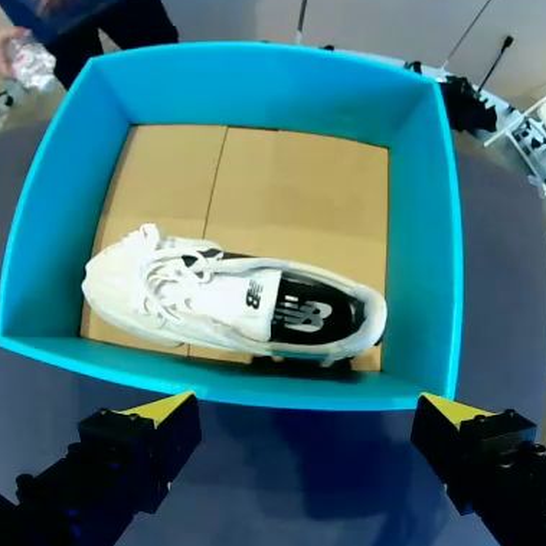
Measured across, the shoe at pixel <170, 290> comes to 7cm.
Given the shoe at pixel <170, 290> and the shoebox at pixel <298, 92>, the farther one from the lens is the shoebox.
